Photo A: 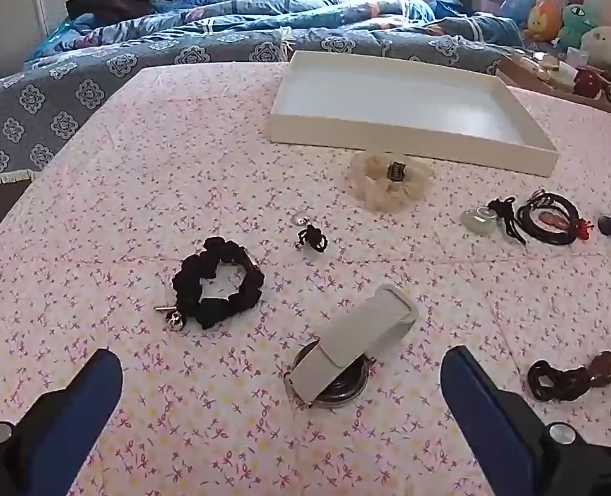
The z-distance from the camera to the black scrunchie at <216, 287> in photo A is 26.6 centimeters.
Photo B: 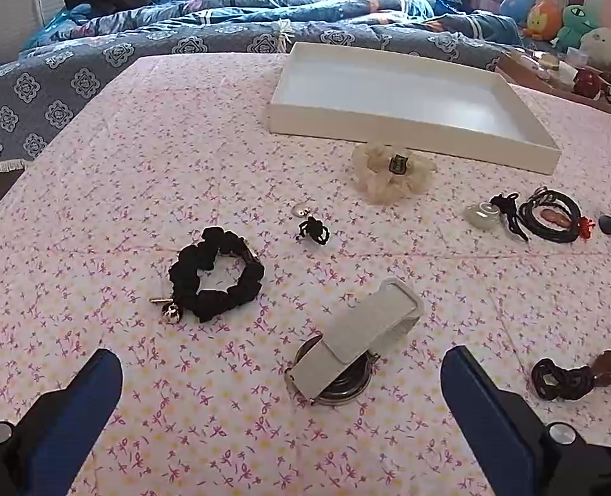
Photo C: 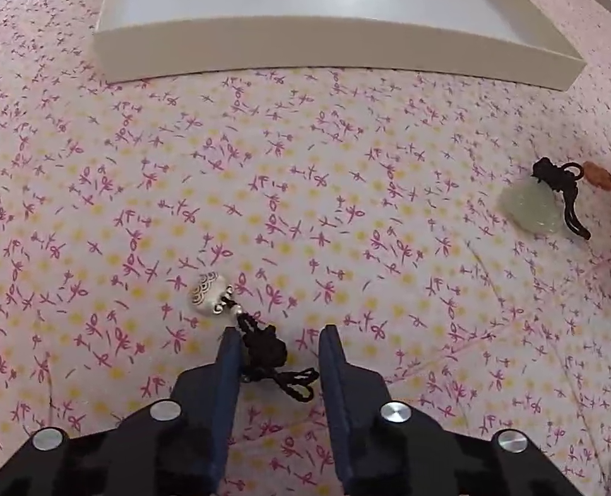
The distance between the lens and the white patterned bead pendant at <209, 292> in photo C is 13.5 centimeters.
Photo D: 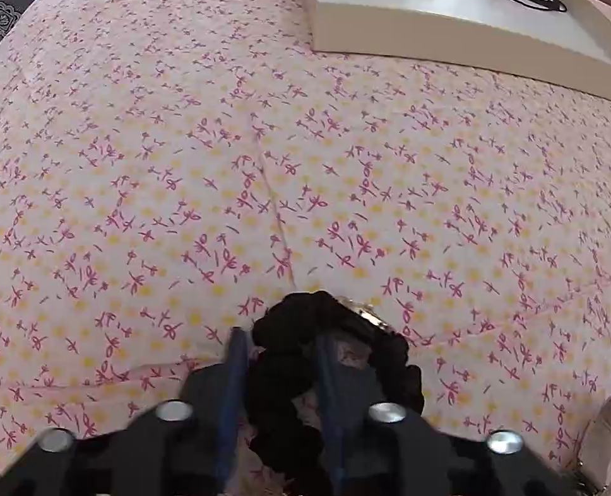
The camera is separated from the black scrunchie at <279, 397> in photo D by 11.2 centimeters.
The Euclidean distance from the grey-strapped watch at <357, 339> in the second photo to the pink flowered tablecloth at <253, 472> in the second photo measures 8.6 centimeters.
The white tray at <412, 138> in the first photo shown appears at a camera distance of 38.1 centimeters.
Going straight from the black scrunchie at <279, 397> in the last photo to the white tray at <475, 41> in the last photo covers 22.7 centimeters.
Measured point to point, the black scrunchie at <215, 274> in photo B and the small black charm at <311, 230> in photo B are 7.7 centimeters apart.
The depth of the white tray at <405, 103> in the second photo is 46.8 centimeters.
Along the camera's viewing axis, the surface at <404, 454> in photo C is 6.7 centimeters out.
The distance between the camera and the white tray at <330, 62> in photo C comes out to 19.5 centimeters.
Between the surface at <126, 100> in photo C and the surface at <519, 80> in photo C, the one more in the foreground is the surface at <126, 100> in photo C.
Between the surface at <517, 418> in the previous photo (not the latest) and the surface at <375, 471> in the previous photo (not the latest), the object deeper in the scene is the surface at <517, 418> in the previous photo (not the latest).
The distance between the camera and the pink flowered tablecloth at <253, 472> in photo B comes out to 17.0 centimeters.
